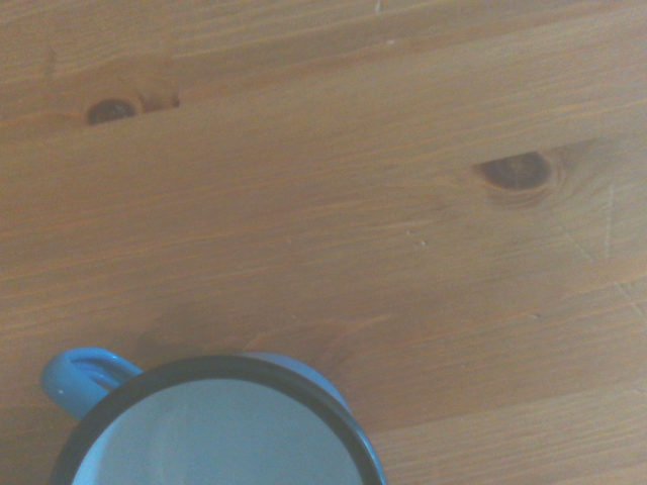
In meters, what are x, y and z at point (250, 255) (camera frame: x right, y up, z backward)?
(-0.028, -0.002, -0.240)

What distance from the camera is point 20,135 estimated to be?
24.4 cm

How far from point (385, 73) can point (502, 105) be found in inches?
1.87

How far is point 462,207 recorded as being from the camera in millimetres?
239

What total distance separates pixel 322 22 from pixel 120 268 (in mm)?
125

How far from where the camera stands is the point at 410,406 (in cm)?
23.6

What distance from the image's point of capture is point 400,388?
23.6 cm

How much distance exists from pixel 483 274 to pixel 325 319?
0.064 metres

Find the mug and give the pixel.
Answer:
[217, 428]

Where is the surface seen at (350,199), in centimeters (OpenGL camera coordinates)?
(1.2, 2.0, -24.0)

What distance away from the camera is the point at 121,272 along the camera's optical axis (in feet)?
0.790

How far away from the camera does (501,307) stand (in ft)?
0.778

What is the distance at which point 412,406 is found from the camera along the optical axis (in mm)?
236

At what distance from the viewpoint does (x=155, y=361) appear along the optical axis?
0.239 metres

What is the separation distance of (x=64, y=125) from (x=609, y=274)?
22.0 centimetres
